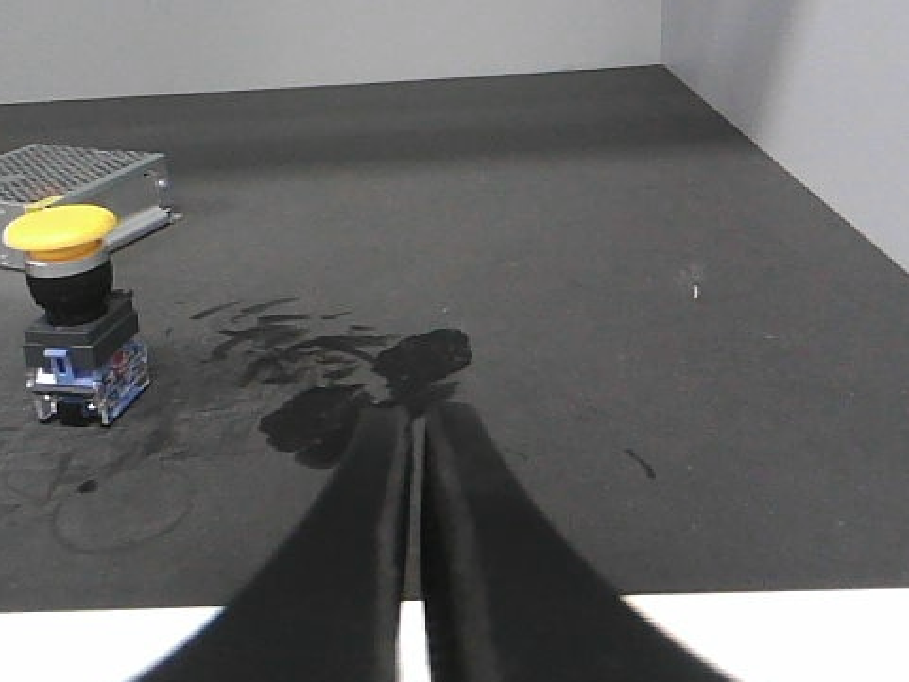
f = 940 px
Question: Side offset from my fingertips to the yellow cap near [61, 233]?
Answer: Left by 12.1 centimeters.

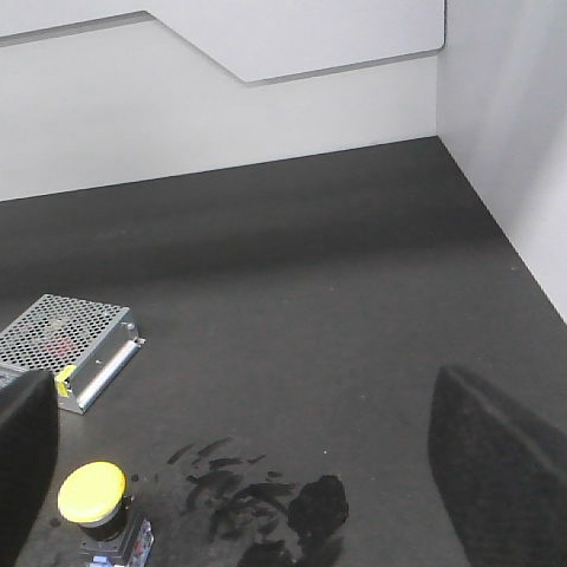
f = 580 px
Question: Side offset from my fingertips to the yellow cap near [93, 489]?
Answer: Left by 8.6 centimeters.

